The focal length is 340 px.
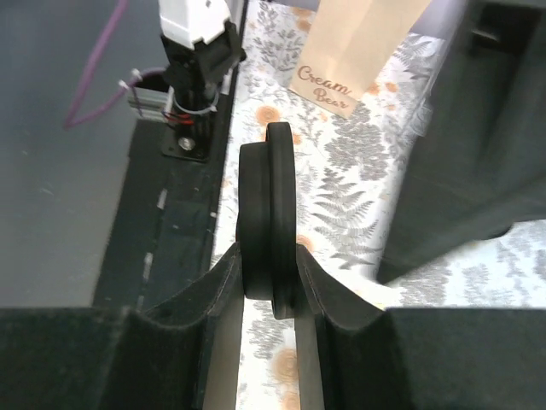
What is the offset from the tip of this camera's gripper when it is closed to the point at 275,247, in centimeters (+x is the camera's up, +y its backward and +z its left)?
(0.6, 3.5, -0.2)

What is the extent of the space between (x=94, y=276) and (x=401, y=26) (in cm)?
46.6

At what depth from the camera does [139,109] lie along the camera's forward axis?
492mm

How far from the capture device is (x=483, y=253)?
1.658 ft

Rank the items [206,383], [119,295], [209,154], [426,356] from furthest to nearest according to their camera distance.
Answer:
[209,154], [119,295], [206,383], [426,356]

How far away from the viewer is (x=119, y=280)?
0.404m

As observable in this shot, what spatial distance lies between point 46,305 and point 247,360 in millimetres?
241

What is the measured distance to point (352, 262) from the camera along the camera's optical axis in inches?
18.26

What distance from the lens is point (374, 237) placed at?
484mm

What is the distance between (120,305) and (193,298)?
36.0 cm

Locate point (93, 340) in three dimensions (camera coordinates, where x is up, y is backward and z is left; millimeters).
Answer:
(-13, -32, 17)

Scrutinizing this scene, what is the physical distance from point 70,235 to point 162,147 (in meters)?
0.165

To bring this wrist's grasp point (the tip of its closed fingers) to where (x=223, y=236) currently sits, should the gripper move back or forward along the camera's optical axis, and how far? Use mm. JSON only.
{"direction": "forward", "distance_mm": 297}

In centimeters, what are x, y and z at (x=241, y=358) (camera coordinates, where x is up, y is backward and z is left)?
(-17.7, -39.6, 3.8)

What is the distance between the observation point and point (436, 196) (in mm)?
105

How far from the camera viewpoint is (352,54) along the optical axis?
44.3cm

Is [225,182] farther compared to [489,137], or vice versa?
[225,182]

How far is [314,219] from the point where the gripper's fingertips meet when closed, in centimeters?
33.3

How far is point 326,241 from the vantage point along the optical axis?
469 mm

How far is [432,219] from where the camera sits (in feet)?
0.349

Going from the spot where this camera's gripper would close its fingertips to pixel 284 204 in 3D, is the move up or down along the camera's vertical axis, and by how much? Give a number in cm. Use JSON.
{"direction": "up", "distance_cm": 2.1}

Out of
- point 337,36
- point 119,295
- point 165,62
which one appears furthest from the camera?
point 165,62

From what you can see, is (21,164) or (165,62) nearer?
(21,164)

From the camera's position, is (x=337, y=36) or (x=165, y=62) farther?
(x=165, y=62)

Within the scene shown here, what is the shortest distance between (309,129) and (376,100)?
0.475ft

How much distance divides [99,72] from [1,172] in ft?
0.651

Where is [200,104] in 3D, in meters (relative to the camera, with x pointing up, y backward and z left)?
(0.147, -0.473, 0.104)
